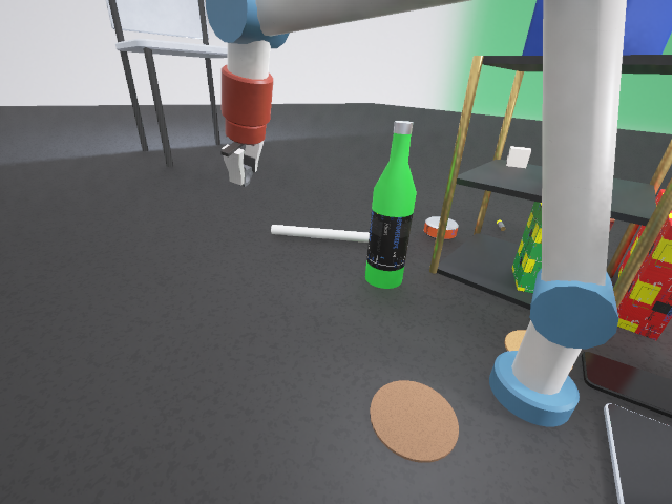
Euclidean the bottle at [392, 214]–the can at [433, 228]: 31.7 centimetres
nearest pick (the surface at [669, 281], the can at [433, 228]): the surface at [669, 281]
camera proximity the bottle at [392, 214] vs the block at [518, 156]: the bottle
